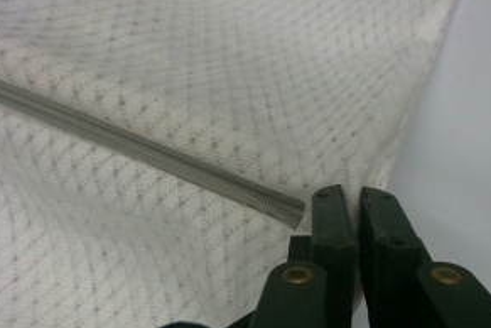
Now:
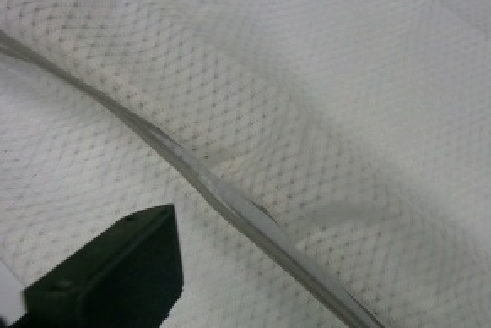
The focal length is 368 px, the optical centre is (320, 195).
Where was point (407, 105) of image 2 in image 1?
out of view
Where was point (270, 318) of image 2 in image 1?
[26, 164]
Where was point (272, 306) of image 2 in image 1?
[25, 151]
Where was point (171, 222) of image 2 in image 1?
on the gripper
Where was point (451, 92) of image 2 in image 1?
out of view
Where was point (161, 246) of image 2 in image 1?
on the gripper
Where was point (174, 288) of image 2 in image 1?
on the gripper
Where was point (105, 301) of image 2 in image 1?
on the gripper
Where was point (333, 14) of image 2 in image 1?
out of view
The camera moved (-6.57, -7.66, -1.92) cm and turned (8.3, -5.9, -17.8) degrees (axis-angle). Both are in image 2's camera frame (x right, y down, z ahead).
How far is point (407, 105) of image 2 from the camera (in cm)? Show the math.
In image 1: out of view, so can't triangulate
Depth by eye ≈ 21.2 cm
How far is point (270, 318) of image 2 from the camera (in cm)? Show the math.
In image 1: (26, 164)
Lens distortion: small
With the camera's turn undone = (26, 164) rotated by (-8.3, 5.9, 17.8) degrees = (101, 142)
Disparity in y = 142 − 318 = -176 px
Pixels from centre = 142 − 195 = -53 px
Depth = (focal length × move down − pixels from centre × move ahead) / disparity = (368 × (-7.66) − (-53) × (-1.92)) / (-176) = (-2818.88 − 101.76) / (-176) = -2920.64 / (-176) = 16.6 cm
